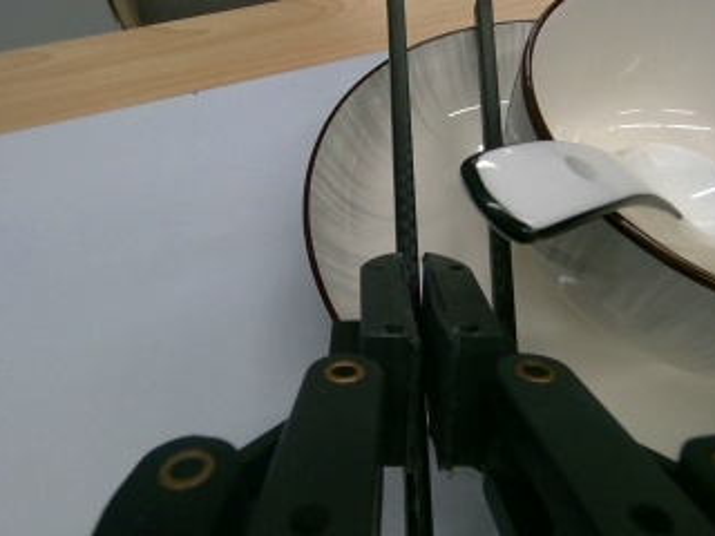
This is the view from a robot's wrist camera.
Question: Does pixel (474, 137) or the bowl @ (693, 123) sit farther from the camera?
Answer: My answer is pixel (474, 137).

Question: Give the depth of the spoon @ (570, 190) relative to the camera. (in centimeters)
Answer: Estimated at 7.3 centimeters.

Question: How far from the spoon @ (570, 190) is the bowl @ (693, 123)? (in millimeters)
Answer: The distance is about 107 millimeters.

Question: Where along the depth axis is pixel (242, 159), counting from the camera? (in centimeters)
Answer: About 19.4 centimeters from the camera.

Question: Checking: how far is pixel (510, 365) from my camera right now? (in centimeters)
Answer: Roughly 7.2 centimeters.

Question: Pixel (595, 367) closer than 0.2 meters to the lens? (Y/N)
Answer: Y

